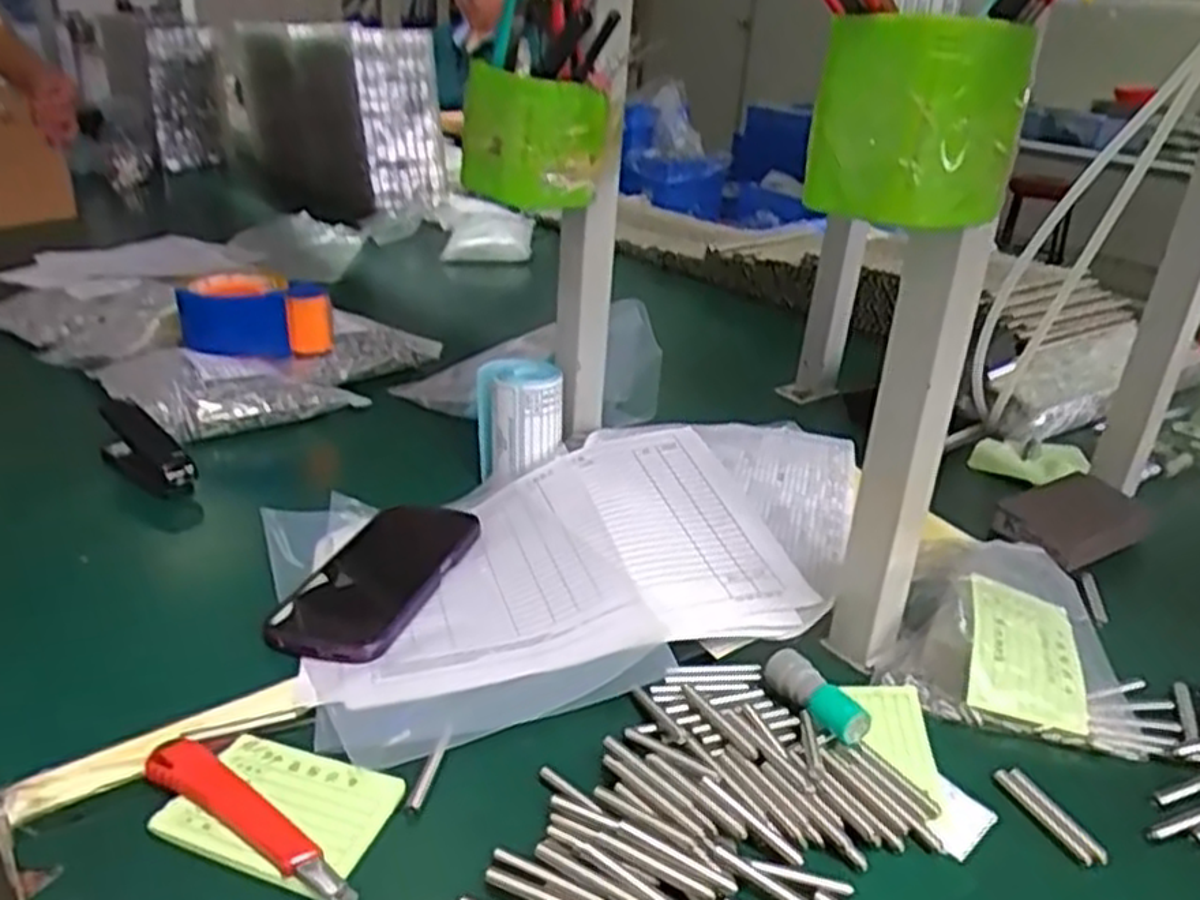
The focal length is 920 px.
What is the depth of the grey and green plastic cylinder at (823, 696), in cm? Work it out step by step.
Edges: (768, 659), (865, 735)
True span ≈ 6.9 cm
Apparent span = sqrt((865 - 768)^2 + (735 - 659)^2) = 123 px
Depth = focal length * true span / apparent span = 920 * 6.9 / 123 = 51.6 cm
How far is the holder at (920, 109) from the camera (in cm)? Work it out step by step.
Edges: (811, 122), (1022, 122)
True span ≈ 9.2 cm
Apparent span = 1022 - 811 = 211 px
Depth = focal length * true span / apparent span = 920 * 9.2 / 211 = 40.1 cm
